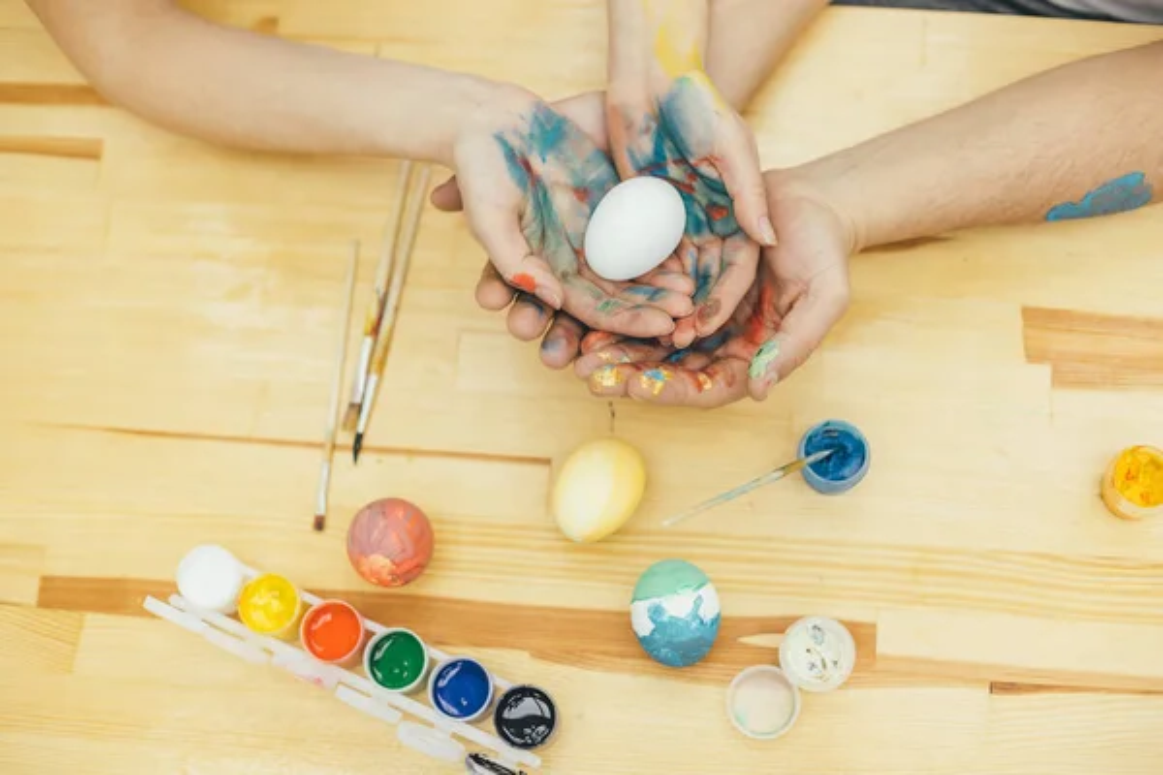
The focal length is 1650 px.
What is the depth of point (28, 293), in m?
0.890
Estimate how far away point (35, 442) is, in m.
0.863
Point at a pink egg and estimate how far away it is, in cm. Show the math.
Location: (390, 543)
Edge pixels: (380, 586), (400, 498)
Span in the image = sqrt((400 - 380)^2 + (586 - 498)^2) = 90 px
Physical span: about 4.4 cm
Distance from the camera = focal length * physical span / span in the image = 1650 * 4.4 / 90 = 80.7 cm
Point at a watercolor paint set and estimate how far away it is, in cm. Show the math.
Location: (361, 661)
Edge pixels: (179, 580), (547, 743)
Span in the image = sqrt((547 - 179)^2 + (743 - 580)^2) = 402 px
Physical span: about 19.6 cm
Distance from the camera = focal length * physical span / span in the image = 1650 * 19.6 / 402 = 80.4 cm
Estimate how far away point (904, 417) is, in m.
0.839
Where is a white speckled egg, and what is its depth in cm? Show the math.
Location: (634, 229)
Edge pixels: (594, 270), (673, 186)
Span in the image = sqrt((673 - 594)^2 + (270 - 186)^2) = 115 px
Physical span: about 5.5 cm
Distance from the camera = focal length * physical span / span in the image = 1650 * 5.5 / 115 = 78.9 cm
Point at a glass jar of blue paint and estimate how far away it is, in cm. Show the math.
Location: (840, 460)
Edge pixels: (832, 495), (838, 421)
Span in the image = sqrt((838 - 832)^2 + (495 - 421)^2) = 74 px
Physical span: about 3.7 cm
Distance from the camera = focal length * physical span / span in the image = 1650 * 3.7 / 74 = 82.5 cm
